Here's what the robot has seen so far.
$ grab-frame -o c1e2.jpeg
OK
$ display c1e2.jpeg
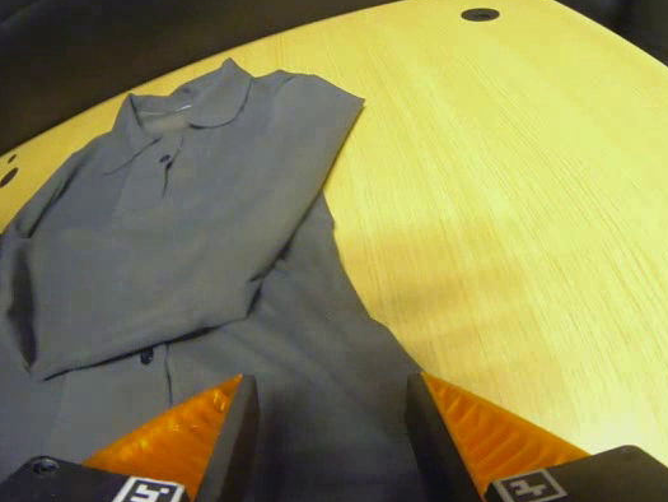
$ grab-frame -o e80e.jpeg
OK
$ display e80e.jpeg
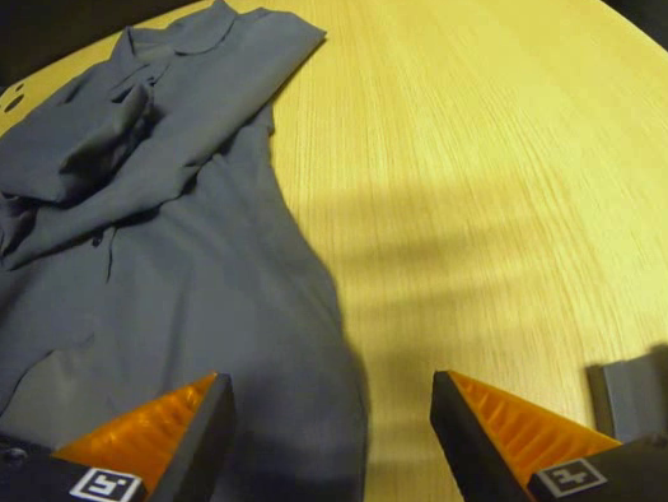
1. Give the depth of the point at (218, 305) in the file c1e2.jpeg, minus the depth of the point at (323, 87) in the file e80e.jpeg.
-9.7 cm
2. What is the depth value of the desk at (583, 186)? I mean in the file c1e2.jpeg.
24.7 cm
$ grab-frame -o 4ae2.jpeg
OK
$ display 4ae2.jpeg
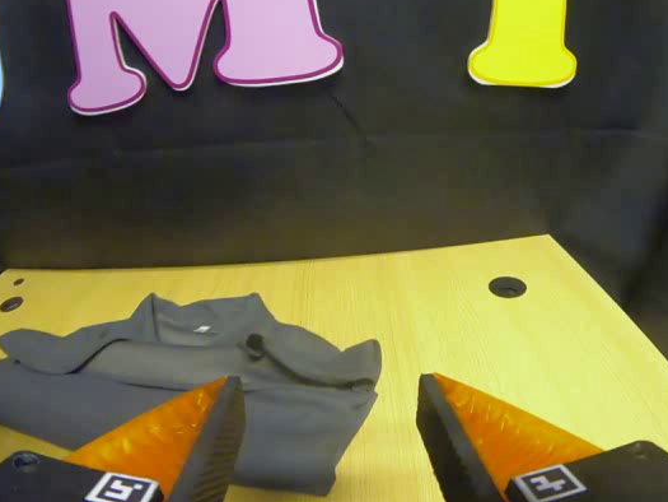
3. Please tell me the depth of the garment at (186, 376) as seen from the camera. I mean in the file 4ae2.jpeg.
42.6 cm
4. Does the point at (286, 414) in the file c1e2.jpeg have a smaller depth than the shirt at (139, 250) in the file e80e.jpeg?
yep
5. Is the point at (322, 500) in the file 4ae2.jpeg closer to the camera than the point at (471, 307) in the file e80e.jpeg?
nope
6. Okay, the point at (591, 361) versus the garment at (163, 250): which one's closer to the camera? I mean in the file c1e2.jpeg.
the point at (591, 361)
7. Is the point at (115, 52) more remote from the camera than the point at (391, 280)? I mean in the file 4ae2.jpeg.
nope
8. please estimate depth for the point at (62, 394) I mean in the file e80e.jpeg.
22.1 cm
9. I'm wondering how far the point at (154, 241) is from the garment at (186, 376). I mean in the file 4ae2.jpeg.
28.1 cm
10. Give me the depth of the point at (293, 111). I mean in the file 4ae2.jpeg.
46.9 cm
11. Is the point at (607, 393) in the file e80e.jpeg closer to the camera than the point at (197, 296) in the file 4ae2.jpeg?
yep
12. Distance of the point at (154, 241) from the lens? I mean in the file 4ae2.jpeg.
60.6 cm
